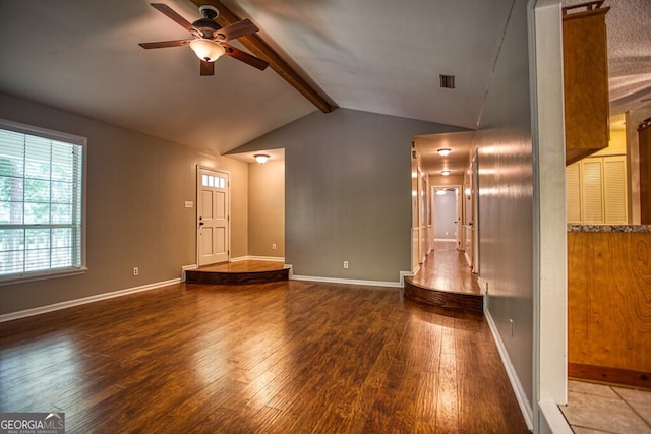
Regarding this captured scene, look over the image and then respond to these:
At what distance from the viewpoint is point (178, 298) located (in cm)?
446

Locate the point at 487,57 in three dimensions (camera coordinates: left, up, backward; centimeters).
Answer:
(-149, 146, -278)

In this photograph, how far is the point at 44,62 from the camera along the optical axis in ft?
10.3

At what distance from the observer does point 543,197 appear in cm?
148

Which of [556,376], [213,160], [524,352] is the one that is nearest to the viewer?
[556,376]

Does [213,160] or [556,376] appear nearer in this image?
[556,376]

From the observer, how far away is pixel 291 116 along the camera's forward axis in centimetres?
568

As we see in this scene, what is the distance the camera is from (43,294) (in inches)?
147

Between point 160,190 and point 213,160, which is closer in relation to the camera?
point 160,190

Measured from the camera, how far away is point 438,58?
9.64ft

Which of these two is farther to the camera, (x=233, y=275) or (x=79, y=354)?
(x=233, y=275)

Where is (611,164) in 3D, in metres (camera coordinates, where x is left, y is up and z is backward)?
(-4.92, 0.91, -5.22)

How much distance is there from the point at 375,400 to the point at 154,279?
4560 mm

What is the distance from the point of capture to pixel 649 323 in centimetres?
162

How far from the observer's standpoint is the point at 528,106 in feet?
5.43

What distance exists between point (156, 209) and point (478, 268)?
5259mm

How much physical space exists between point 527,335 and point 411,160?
3.73 m

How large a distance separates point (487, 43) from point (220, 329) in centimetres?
366

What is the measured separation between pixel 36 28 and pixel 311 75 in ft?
9.43

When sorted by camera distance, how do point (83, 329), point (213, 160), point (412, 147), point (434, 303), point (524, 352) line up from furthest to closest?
point (213, 160) > point (412, 147) > point (434, 303) > point (83, 329) > point (524, 352)

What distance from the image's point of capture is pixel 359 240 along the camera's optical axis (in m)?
5.33

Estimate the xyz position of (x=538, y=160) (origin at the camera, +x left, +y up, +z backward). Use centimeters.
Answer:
(-105, 28, -149)

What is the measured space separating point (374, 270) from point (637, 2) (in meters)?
4.17
